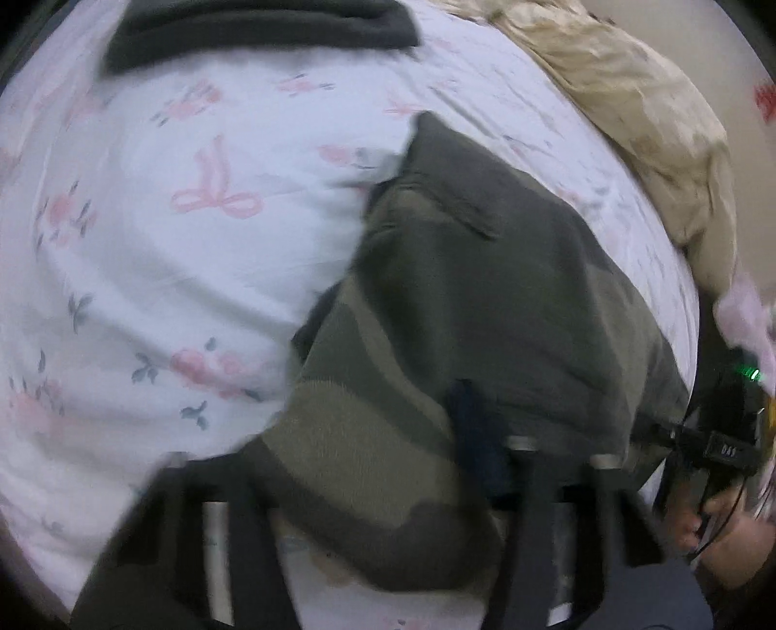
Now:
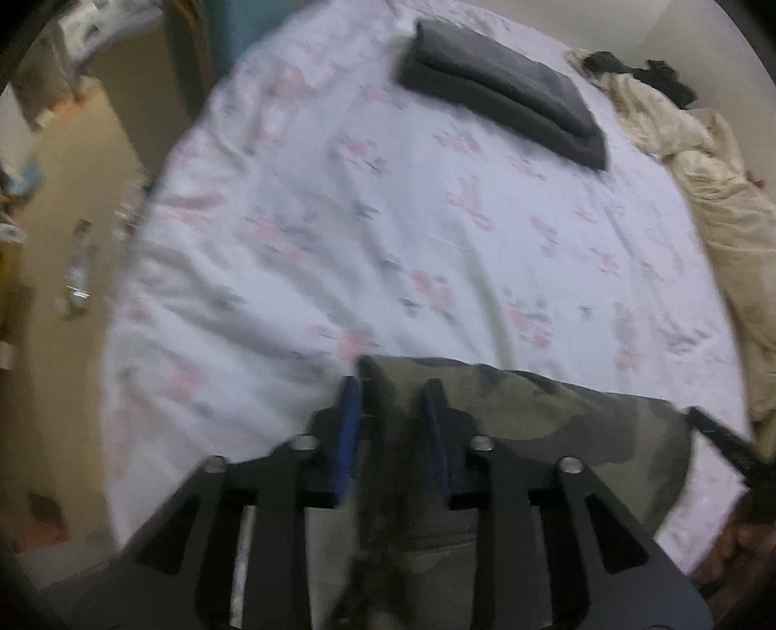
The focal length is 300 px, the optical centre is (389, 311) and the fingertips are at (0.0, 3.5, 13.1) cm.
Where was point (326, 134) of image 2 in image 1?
[30, 216]
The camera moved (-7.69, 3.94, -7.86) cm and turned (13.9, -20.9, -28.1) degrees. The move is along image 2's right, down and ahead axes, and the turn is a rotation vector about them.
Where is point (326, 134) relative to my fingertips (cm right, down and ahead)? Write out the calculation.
Match in image 1: (30, 216)
Lens distortion: too large to triangulate
Estimated depth: about 23.6 cm
Right of the camera: about -5.8 cm
Down from the camera: about -16.2 cm
Offset = (right, down, depth) - fingertips = (-5.8, -16.2, 23.6) - (0.0, 3.5, 13.1) = (-5.8, -19.7, 10.5) cm
Between the fingers? no
